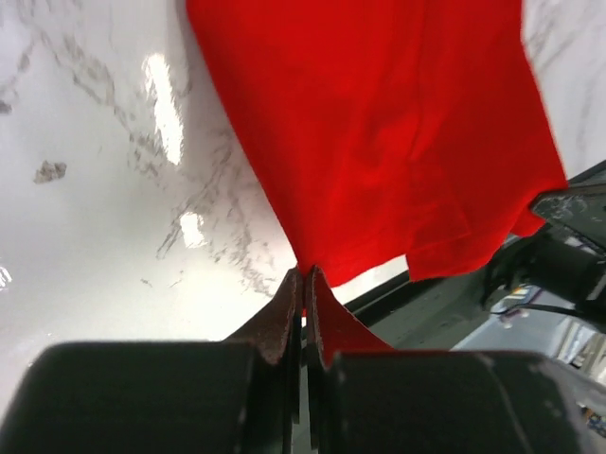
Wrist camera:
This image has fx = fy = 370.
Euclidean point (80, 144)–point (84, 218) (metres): 0.029
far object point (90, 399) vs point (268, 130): point (268, 130)
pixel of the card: no card in this image
